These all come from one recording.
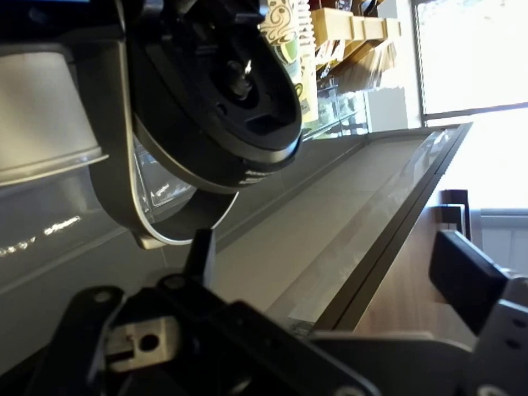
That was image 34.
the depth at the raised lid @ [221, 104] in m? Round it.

approx. 0.20 m

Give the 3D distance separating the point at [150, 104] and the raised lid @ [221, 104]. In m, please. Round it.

approx. 0.03 m

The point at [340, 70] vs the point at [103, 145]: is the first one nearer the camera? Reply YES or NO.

NO

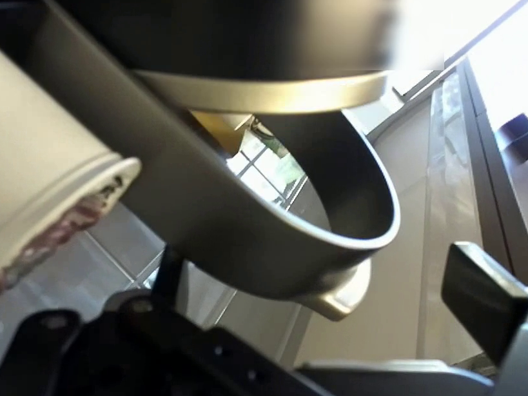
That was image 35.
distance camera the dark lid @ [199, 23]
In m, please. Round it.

approx. 0.11 m

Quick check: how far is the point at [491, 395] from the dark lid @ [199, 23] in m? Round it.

approx. 0.10 m

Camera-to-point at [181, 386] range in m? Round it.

approx. 0.09 m

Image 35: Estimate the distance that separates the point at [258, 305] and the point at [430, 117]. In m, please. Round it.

approx. 0.64 m

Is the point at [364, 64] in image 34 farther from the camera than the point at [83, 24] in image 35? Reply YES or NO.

YES

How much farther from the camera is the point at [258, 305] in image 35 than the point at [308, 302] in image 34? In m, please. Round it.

0.24 m

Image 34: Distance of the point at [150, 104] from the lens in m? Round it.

approx. 0.19 m

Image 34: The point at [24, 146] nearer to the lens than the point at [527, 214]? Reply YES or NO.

YES

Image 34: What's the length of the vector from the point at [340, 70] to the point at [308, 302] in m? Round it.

approx. 0.85 m

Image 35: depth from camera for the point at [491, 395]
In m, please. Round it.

approx. 0.08 m

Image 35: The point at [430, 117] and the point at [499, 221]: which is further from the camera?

the point at [430, 117]

